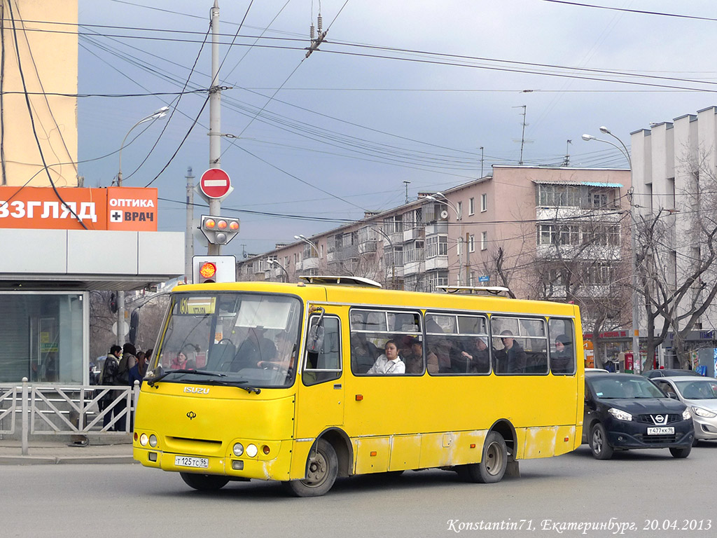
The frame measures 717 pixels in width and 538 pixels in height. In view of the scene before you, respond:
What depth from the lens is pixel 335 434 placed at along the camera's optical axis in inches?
444

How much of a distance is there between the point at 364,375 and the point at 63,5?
54.6 feet

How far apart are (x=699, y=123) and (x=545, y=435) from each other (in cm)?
4225

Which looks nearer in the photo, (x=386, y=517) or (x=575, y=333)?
(x=386, y=517)

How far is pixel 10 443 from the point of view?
17.0 m

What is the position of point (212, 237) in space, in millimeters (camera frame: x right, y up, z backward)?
(-2530, 552, -16812)

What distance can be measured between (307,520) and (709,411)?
13441 mm

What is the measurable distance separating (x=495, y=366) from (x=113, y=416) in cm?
731

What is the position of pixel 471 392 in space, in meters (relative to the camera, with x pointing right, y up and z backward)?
(1.54, -1.68, -13.20)

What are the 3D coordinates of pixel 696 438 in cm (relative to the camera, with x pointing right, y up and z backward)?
(703, -352, -2019)

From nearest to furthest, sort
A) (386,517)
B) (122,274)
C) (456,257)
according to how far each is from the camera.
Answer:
(386,517) → (122,274) → (456,257)

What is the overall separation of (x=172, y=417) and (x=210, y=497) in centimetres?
108

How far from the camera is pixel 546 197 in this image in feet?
227

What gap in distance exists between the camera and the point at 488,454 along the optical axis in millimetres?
13727

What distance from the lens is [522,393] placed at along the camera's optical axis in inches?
555

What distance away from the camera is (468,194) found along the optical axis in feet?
241

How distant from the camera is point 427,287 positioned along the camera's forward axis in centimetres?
7494

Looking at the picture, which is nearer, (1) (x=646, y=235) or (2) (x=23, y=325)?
(2) (x=23, y=325)

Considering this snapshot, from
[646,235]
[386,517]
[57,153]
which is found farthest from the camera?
[646,235]

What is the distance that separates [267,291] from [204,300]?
80cm

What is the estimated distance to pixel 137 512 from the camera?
970 cm

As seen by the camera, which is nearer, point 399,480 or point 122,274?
point 399,480

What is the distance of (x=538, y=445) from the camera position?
14391 mm
